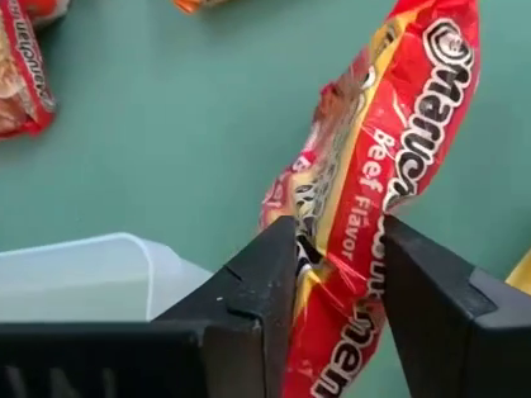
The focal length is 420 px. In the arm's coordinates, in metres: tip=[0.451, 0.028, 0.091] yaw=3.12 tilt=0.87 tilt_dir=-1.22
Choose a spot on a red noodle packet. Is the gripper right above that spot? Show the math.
Red noodle packet: at (378, 195)
Where the gripper would land: (346, 240)
Gap right in the picture ≈ 0.012 m
Gap up in the picture ≈ 0.007 m
Picture right, in the arm's axes = (cos(yaw), sin(yaw)) = (cos(3.12), sin(3.12)) = (-1.000, 0.022)
Picture up, in the arm's axes = (-sin(yaw), cos(yaw)) = (-0.022, -1.000)
Move = gap right * picture right + gap up * picture up = 0.012 * (-1.000, 0.022) + 0.007 * (-0.022, -1.000) = (-0.012, -0.007) m
Goal = tip + move = (0.451, 0.028) + (-0.012, -0.007) = (0.439, 0.021) m
Length of the move = sqrt((-0.012)^2 + (-0.007)^2) = 0.014 m
Lined up (within 0.02 m)? 0.014 < 0.02, so yes
